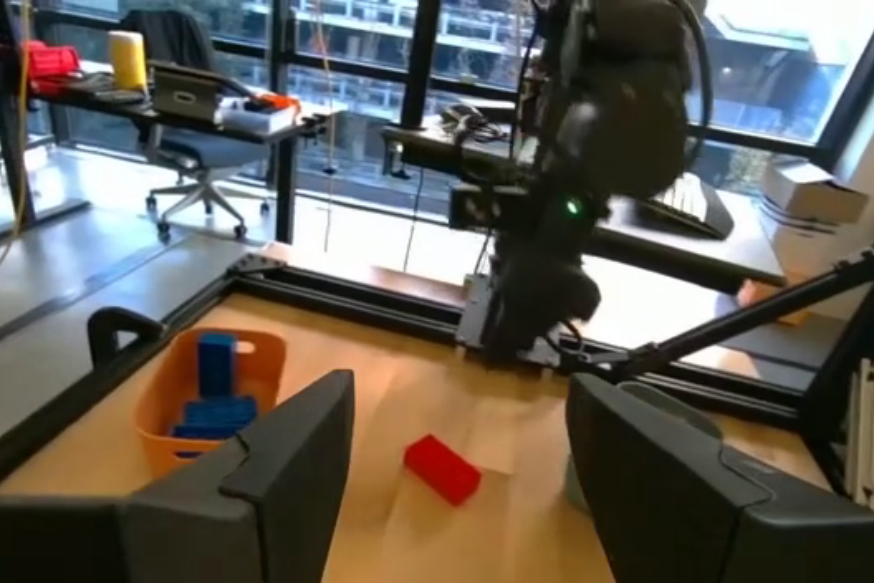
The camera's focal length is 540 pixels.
you're the gripper. is the red block at pixel <436, 464> less than 18cm from your fingertips?
[1] No [2] Yes
[1] No
How far does the orange tray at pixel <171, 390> sit to either side of the jaws?
[1] left by 23.2cm [2] right by 23.2cm
[1] left by 23.2cm
Gripper needs to go left or right to reach the blue block at pixel <216, 348>?
[1] left [2] right
[1] left
Still short of the blue block at pixel <216, 348> after the jaws advance 70cm straight ahead?
[1] No [2] Yes
[1] No
